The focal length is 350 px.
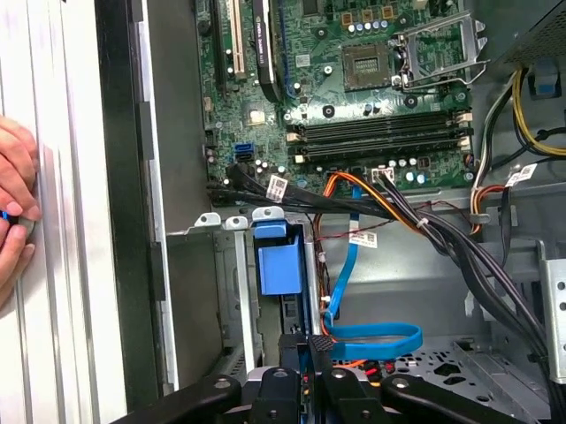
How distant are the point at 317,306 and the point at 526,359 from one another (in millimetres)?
184

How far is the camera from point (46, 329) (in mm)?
383

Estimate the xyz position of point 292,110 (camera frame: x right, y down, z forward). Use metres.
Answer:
(0.010, -0.101, 0.332)

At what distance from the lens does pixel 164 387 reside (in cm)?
18.6

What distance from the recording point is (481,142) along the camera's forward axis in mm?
315

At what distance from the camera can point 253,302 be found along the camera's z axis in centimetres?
20.0

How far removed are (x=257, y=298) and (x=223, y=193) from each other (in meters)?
0.12

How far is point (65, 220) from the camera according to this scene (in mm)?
381

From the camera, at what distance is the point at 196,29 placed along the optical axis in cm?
34.5

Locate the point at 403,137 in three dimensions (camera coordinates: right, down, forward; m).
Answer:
(0.110, -0.072, 0.315)

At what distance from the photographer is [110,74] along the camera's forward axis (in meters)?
0.19

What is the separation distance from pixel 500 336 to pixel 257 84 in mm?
315

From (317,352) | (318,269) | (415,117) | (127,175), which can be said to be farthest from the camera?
(415,117)

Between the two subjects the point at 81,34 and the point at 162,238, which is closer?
the point at 162,238

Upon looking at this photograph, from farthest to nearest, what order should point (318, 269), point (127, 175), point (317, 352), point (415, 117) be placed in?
1. point (415, 117)
2. point (318, 269)
3. point (127, 175)
4. point (317, 352)

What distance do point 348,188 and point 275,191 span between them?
0.08 meters

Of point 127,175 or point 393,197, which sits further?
point 393,197

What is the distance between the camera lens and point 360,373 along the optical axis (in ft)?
0.40

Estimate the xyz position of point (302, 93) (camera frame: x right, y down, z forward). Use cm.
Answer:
(1.9, -11.8, 33.2)

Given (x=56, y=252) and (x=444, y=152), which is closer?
(x=444, y=152)

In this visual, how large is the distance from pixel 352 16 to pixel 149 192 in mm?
261

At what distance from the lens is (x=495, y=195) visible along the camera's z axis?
10.66 inches

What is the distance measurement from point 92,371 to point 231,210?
0.773 ft
